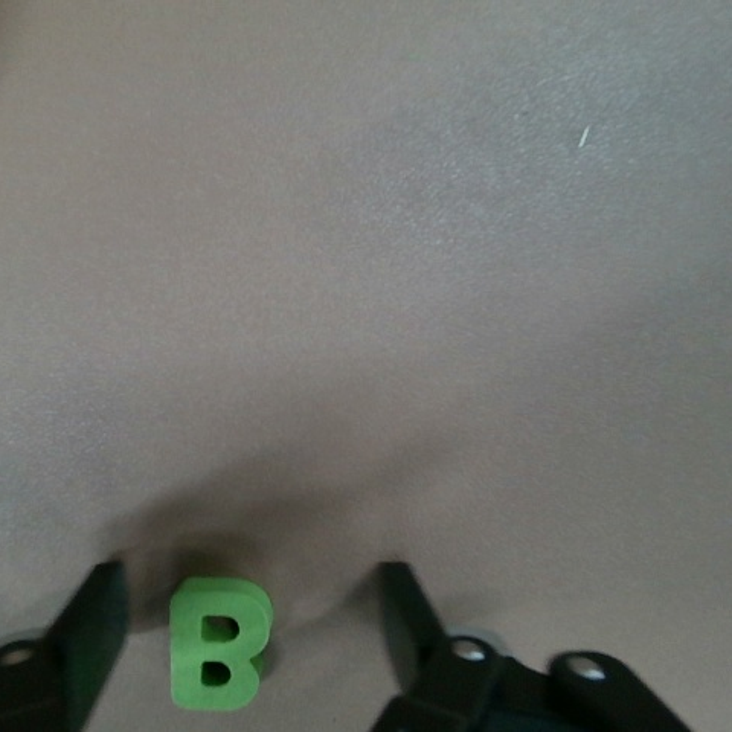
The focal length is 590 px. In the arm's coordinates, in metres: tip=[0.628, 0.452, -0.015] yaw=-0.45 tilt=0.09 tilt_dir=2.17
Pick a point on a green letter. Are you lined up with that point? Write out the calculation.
Green letter: at (220, 616)
Spot straight below the gripper: (251, 583)
Offset right in the picture: about -0.006 m
Offset up in the picture: about -0.002 m
Picture right, in the arm's axes = (cos(yaw), sin(yaw)) = (cos(-0.45), sin(-0.45)) = (0.900, -0.435)
Picture up, in the arm's axes = (-sin(yaw), cos(yaw)) = (0.435, 0.900)
Move = offset right * picture right + offset up * picture up = -0.006 * (0.900, -0.435) + (-0.002) * (0.435, 0.900) = (-0.006, 0.001) m
Target = tip + move = (0.628, 0.452) + (-0.006, 0.001) = (0.622, 0.453) m
Length of the move = sqrt((-0.006)^2 + 0.001^2) = 0.006 m
Lined up (within 0.02 m)? 0.006 < 0.02, so yes
